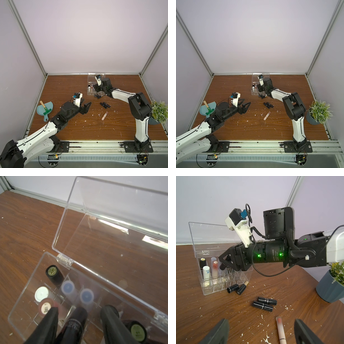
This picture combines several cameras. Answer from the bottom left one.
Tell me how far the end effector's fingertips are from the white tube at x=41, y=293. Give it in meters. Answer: Approx. 0.071 meters
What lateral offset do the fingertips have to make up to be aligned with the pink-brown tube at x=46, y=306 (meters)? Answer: Left: 0.034 meters
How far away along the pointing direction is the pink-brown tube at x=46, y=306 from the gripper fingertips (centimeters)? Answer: Approx. 1.5 centimeters
